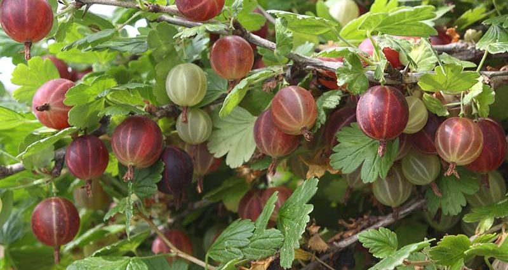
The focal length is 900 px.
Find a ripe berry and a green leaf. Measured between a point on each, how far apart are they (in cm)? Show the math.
Ripe berry: at (382, 114), depth ≈ 31.4 cm
Green leaf: at (295, 219), depth ≈ 33.3 cm
Gap in the image plane ≈ 4.8 cm
Depth gap = 33.3 − 31.4 = 1.9 cm
Total distance = √(gap in the image plane² + depth gap²) = √(4.8² + 1.9²) = 5.2 cm
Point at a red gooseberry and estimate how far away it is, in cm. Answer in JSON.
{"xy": [52, 103], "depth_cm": 35.4}
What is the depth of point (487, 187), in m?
0.35
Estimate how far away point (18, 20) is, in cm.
32.1
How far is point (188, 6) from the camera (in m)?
0.33
